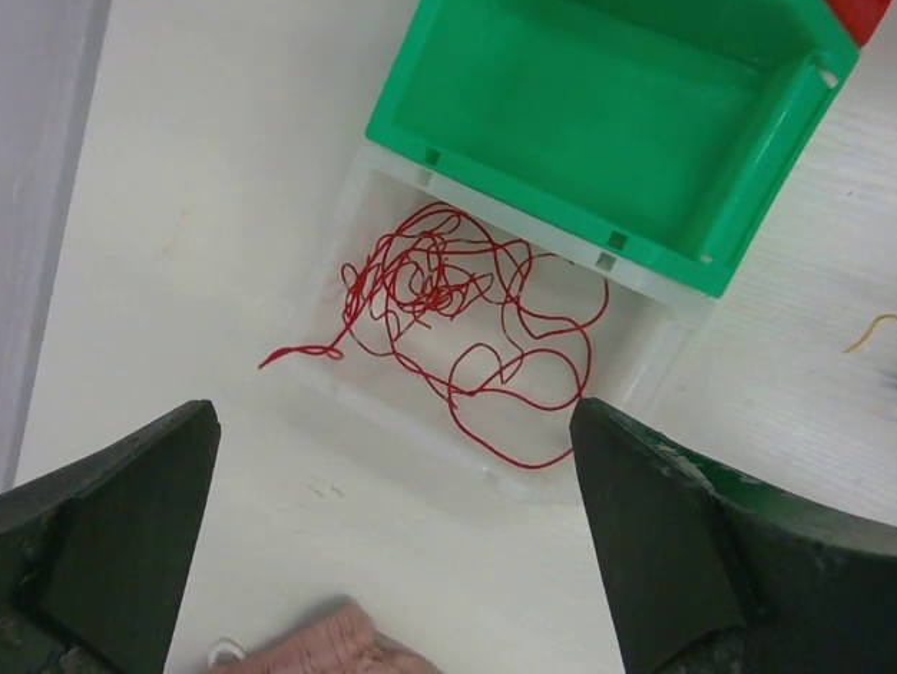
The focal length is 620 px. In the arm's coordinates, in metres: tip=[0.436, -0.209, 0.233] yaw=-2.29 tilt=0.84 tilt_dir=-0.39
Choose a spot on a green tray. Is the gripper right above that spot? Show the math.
Green tray: pixel (616, 103)
Going straight down, the gripper lands at: (521, 328)
Gap right in the image ≈ 0.048 m
Gap up in the image ≈ 0.119 m
Image right, in the arm's axes = (cos(yaw), sin(yaw)) = (cos(-2.29), sin(-2.29)) = (-0.659, -0.752)
Image up, in the arm's axes = (-sin(yaw), cos(yaw)) = (0.752, -0.659)
Move = gap right · image right + gap up · image up = 0.048 · (-0.659, -0.752) + 0.119 · (0.752, -0.659) = (0.058, -0.115) m
New position = tip + move = (0.436, -0.209) + (0.058, -0.115) = (0.494, -0.324) m
Length of the move = √(0.058² + (-0.115)²) = 0.129 m
Lined up (within 0.02 m)? 0.129 ≥ 0.02, so no
